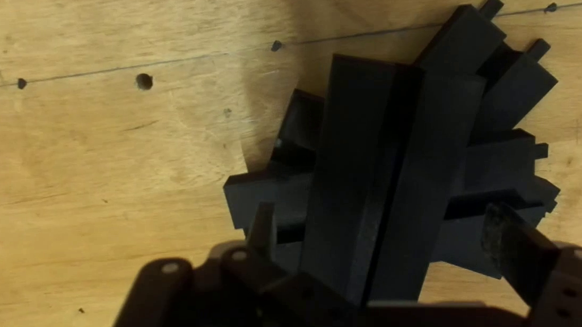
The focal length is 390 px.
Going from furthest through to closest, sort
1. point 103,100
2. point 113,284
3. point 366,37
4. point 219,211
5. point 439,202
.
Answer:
point 113,284 > point 219,211 > point 103,100 > point 366,37 > point 439,202

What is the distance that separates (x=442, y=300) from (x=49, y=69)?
0.285 m

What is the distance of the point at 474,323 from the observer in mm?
88

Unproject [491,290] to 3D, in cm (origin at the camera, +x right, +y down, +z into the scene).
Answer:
(13.8, 8.7, 26.3)

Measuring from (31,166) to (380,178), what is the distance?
210mm

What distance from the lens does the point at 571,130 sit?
21.5 centimetres

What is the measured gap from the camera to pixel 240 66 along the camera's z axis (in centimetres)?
21.2

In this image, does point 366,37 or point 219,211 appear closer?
point 366,37

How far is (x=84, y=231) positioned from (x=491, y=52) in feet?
0.868

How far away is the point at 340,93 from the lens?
0.562ft

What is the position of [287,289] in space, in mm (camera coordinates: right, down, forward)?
(-1, 30, 92)

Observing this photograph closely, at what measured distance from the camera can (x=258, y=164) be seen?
23.5cm

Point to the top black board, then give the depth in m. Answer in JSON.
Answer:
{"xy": [375, 176], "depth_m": 0.179}

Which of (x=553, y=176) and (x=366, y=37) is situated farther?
(x=553, y=176)

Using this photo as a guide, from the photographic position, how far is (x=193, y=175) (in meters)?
0.240

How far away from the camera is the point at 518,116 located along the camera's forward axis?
0.657ft

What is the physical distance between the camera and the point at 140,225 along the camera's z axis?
0.257 meters

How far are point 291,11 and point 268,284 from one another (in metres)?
0.149

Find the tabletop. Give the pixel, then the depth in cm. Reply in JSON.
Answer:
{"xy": [126, 208], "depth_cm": 25.2}
